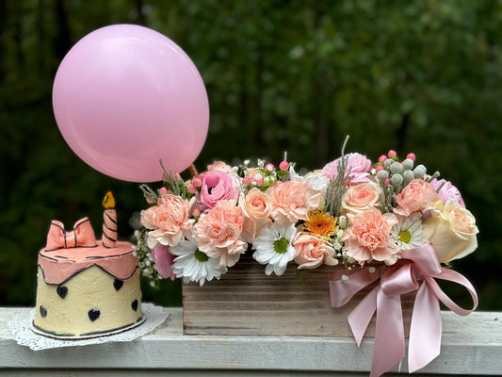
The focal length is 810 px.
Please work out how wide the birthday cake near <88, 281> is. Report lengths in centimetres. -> 11.4
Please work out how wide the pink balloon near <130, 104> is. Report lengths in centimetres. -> 17.8
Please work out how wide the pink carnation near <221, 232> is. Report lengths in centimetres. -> 6.7
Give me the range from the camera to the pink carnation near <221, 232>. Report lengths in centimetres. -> 84.4
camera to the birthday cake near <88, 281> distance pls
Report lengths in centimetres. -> 89.5
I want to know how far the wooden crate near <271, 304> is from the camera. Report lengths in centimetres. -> 89.9
